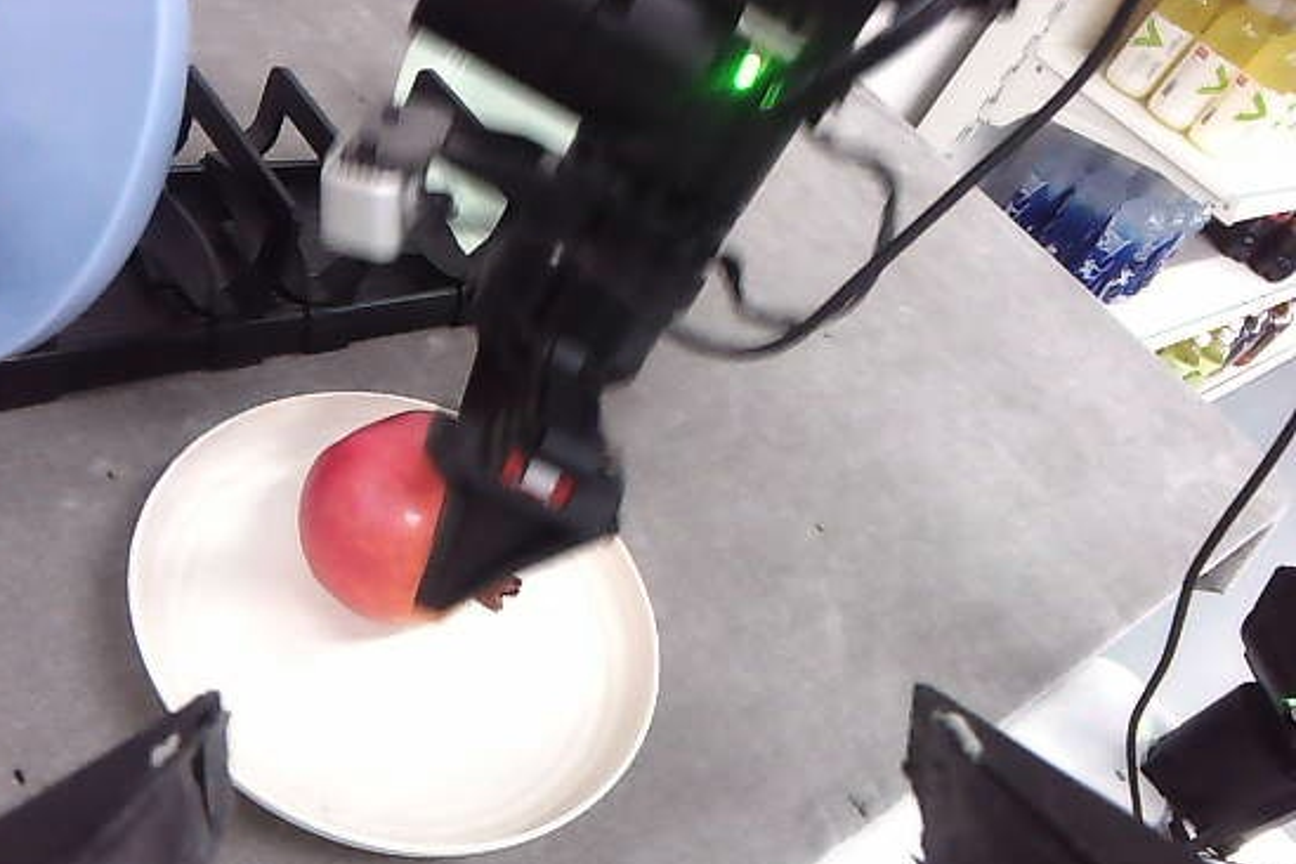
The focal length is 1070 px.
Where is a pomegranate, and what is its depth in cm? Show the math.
Location: (376, 489)
Opposite edges: (371, 426), (371, 617)
Apparent span = 617 - 426 = 191 px
Real span ≈ 6.9 cm
Distance from the camera = focal length · real span / apparent span = 1070 · 6.9 / 191 = 38.7 cm
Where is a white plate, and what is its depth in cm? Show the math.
Location: (463, 735)
Opposite edges: (164, 475), (605, 792)
Apparent span = √((605 - 164)² + (792 - 475)²) = 543 px
Real span ≈ 20.5 cm
Distance from the camera = focal length · real span / apparent span = 1070 · 20.5 / 543 = 40.4 cm
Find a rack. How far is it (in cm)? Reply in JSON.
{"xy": [227, 282], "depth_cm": 47.4}
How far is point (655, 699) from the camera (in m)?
0.43
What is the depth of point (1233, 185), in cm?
145.6
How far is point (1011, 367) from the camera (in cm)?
79.6
